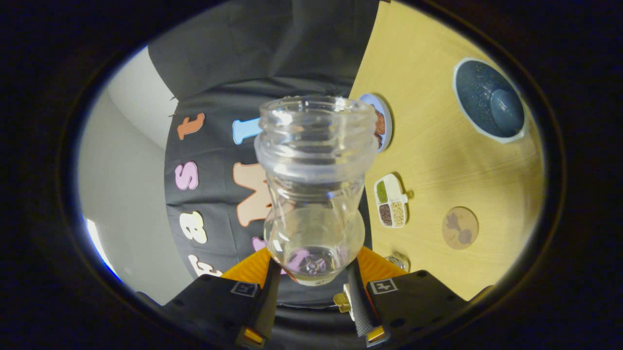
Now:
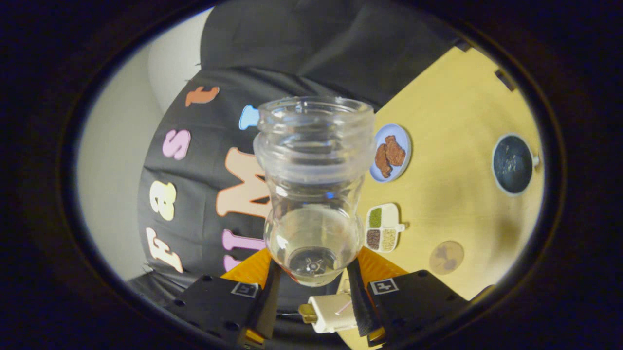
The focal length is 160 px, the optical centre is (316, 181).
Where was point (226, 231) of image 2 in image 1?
[254, 239]
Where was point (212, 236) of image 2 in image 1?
[244, 246]
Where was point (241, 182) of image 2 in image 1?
[253, 191]
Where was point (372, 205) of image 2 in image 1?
[376, 179]
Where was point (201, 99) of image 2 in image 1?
[191, 129]
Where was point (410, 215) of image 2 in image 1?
[411, 183]
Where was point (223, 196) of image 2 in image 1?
[241, 209]
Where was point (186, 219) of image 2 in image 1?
[218, 238]
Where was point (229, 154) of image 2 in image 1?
[235, 170]
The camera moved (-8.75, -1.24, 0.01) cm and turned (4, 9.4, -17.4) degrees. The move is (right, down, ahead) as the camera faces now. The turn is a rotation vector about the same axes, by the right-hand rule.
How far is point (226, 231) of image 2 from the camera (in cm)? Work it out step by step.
In image 1: (254, 239)
Lens distortion: too large to triangulate
Estimated depth: about 64.0 cm
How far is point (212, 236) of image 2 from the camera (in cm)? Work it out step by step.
In image 1: (244, 246)
Lens distortion: too large to triangulate
Estimated depth: about 62.5 cm
